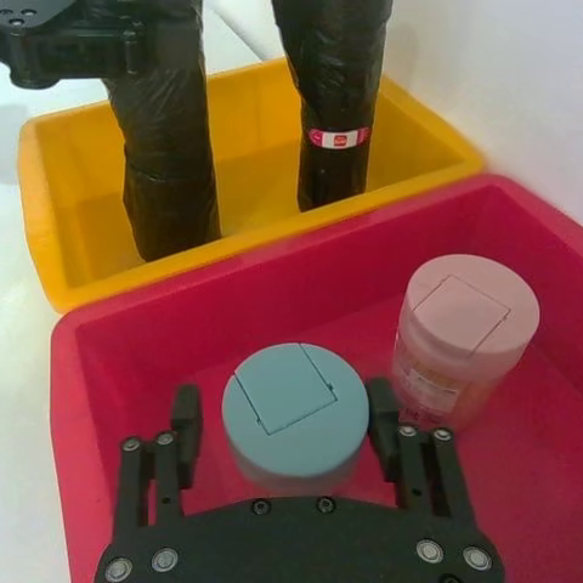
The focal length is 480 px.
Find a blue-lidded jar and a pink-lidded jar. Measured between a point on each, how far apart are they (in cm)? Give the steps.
Blue-lidded jar: at (292, 395), depth: about 16.2 cm
Pink-lidded jar: at (465, 322), depth: about 17.9 cm
Gap in the image plane: about 7.0 cm
Depth gap = 17.9 - 16.2 = 1.7 cm
Total distance = sqrt(gap in the image plane^2 + depth gap^2) = sqrt(7.0^2 + 1.7^2) = 7.2 cm
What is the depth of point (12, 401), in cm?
26.4
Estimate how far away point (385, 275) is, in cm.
26.8
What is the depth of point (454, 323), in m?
0.179
